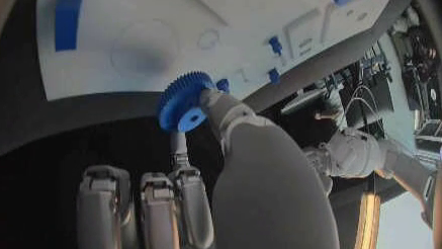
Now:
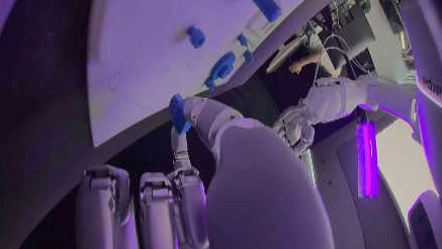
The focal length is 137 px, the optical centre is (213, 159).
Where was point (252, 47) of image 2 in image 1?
[282, 65]
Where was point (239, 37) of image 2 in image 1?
[272, 41]
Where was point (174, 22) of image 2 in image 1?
out of view
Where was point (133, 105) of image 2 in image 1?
[104, 60]
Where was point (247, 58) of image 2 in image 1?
[272, 78]
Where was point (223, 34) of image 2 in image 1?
[255, 18]
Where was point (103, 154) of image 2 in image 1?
[67, 118]
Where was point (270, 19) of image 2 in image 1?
out of view
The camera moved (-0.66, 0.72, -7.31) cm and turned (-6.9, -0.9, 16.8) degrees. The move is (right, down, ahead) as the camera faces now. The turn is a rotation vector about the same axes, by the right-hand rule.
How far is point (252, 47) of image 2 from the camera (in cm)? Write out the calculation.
In image 1: (282, 65)
Lens distortion: too large to triangulate
Depth by eye ≈ 30.1 cm
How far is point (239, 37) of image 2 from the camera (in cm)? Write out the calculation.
In image 1: (272, 41)
Lens distortion: too large to triangulate
Depth by eye ≈ 20.5 cm
